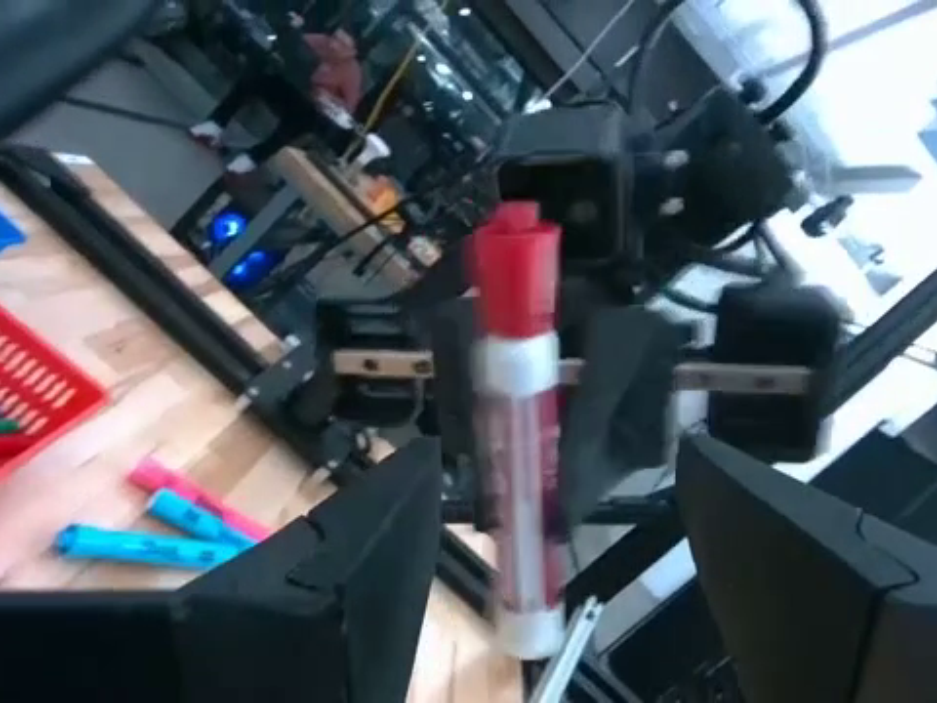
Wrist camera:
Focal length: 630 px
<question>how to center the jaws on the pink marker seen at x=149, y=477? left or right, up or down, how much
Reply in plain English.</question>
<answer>The alignment correction needed for the pink marker seen at x=149, y=477 in the gripper's own frame is 267 millimetres left and 178 millimetres down.</answer>
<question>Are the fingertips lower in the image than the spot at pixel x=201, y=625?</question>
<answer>No.</answer>
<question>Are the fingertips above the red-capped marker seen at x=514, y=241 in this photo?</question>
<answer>No.</answer>
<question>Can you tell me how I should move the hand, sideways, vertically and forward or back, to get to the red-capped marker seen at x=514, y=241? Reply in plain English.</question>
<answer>Relative to the gripper's fingertips, the red-capped marker seen at x=514, y=241 is positioned 9 millimetres left, 33 millimetres up and 39 millimetres forward.</answer>
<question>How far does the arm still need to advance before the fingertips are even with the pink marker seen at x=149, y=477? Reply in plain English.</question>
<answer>In the pointing direction, the distance still to close between the jaws and the pink marker seen at x=149, y=477 is 295 millimetres.</answer>
